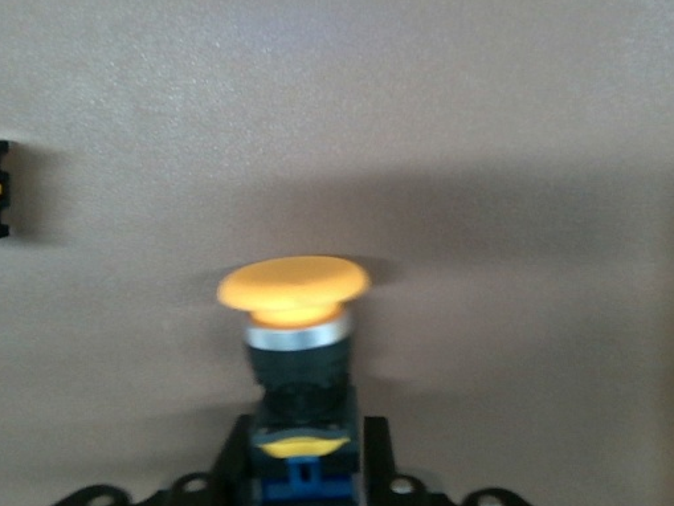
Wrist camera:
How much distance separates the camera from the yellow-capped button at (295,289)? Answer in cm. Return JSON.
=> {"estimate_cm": 13.2}
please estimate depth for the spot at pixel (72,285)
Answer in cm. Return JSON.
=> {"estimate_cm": 16.0}
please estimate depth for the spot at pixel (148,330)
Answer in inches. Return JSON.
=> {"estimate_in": 6.4}
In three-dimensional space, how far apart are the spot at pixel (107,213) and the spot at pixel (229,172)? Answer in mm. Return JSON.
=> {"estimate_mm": 39}
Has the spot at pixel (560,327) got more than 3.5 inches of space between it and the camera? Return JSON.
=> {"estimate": true}
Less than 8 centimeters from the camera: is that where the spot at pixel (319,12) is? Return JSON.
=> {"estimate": false}
